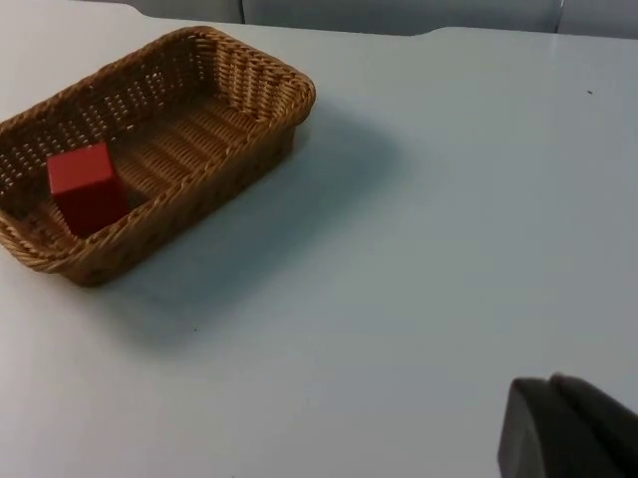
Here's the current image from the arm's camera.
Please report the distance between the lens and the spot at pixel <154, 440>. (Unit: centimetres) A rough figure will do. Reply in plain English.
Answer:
The camera is 39 cm from the spot at pixel <154, 440>.
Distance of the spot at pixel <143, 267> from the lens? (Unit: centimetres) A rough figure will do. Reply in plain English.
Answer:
Maybe 49 cm.
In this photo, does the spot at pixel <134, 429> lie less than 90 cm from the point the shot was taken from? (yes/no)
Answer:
Yes.
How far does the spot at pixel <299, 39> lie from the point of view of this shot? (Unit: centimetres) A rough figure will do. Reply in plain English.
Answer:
Depth: 72 cm.
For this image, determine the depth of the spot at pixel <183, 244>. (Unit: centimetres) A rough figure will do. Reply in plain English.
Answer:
Approximately 51 cm.
